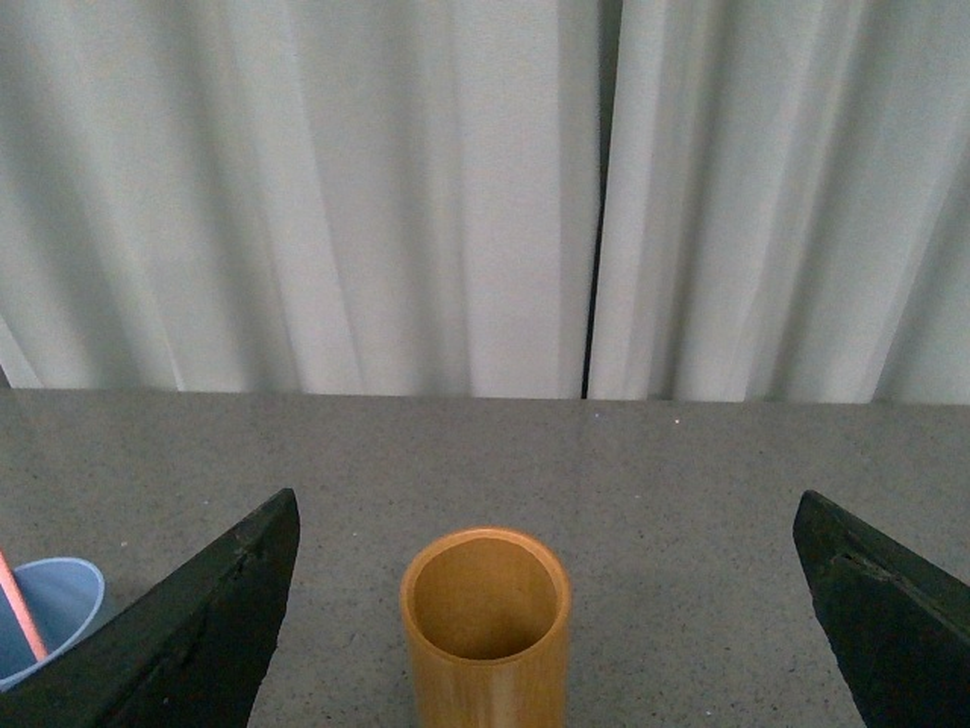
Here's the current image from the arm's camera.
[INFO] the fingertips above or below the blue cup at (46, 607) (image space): Above
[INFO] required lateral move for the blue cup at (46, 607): Left
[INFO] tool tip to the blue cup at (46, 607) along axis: 14.7 centimetres
